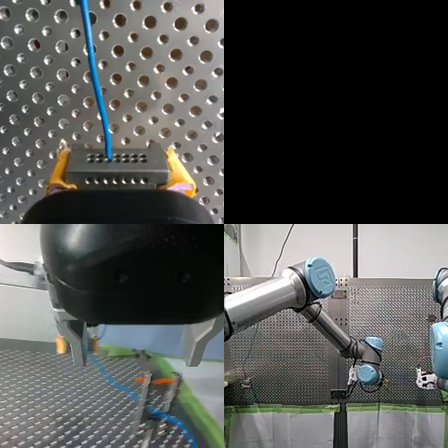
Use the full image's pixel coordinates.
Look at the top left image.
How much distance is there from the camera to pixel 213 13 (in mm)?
185

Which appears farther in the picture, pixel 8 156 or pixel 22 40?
pixel 8 156

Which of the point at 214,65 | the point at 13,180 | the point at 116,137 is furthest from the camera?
the point at 13,180

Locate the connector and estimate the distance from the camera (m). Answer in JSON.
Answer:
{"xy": [119, 174], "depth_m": 0.108}

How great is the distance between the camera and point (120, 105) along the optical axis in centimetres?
21.6

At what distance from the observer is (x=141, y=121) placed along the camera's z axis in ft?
0.714

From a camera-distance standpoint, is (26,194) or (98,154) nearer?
(98,154)

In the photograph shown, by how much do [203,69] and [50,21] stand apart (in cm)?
11.2

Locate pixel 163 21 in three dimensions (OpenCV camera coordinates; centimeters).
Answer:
(3.5, -6.0, 18.9)

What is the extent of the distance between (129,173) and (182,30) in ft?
0.397

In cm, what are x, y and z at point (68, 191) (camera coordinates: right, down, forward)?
(-1.3, 2.4, 8.5)

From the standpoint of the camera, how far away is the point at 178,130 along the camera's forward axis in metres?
0.217

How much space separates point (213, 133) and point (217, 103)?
0.077 ft

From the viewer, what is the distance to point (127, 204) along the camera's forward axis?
0.079 metres

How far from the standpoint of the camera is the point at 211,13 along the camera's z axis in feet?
0.606

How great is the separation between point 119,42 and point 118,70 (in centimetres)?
2.0

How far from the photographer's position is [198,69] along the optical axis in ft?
0.652

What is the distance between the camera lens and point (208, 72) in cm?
19.9
